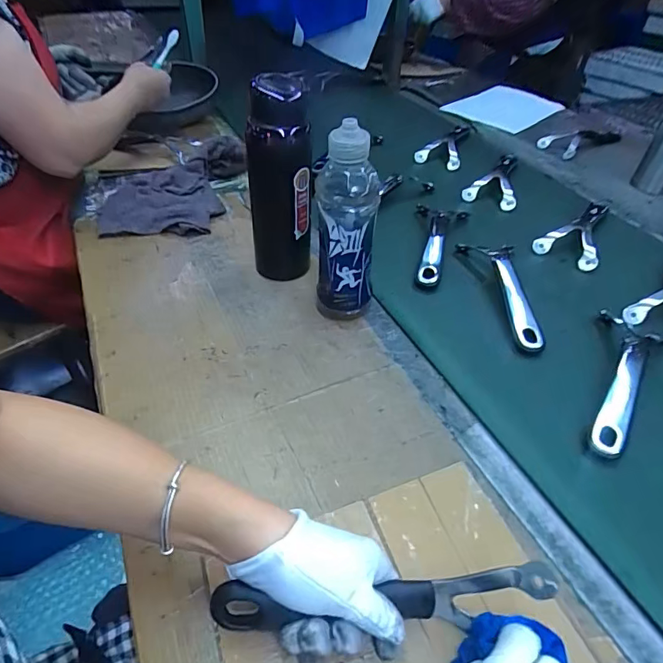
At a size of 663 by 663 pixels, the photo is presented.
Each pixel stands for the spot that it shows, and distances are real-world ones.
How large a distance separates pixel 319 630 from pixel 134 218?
650 millimetres

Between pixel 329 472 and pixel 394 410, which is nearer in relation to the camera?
pixel 329 472

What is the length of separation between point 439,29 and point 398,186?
2.970 feet

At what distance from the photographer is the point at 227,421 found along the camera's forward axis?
468 millimetres

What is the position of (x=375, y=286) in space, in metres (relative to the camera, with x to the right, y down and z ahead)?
(0.058, -0.060, 0.617)

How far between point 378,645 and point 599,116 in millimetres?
2811

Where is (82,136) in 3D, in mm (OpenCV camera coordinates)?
(-362, -282, 664)

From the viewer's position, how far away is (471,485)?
417 mm

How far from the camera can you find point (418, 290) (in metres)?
0.62

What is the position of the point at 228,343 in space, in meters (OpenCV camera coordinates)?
(-0.123, 0.015, 0.545)

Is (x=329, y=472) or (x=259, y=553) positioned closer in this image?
(x=259, y=553)

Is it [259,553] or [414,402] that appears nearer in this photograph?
[259,553]

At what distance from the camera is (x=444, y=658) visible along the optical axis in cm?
32.2

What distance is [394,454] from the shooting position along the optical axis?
444mm

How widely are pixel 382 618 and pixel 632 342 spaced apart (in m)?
0.42

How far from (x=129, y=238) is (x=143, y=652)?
22.09 inches

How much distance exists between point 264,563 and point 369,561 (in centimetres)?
7.3

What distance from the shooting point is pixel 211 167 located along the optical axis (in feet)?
2.67

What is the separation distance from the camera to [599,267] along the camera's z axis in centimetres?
67.3

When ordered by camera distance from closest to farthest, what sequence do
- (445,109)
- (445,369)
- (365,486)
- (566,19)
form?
(365,486), (445,369), (445,109), (566,19)

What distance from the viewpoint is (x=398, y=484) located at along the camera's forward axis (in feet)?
1.37

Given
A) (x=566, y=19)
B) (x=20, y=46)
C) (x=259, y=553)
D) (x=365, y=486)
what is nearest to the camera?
(x=259, y=553)

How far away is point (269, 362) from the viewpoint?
0.53 m
